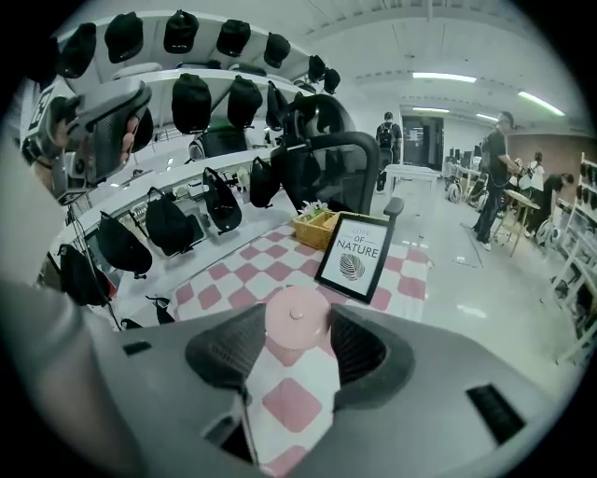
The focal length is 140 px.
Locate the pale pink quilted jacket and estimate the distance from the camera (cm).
Not in view
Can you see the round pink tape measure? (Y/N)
Y
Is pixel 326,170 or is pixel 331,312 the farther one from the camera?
Pixel 326,170
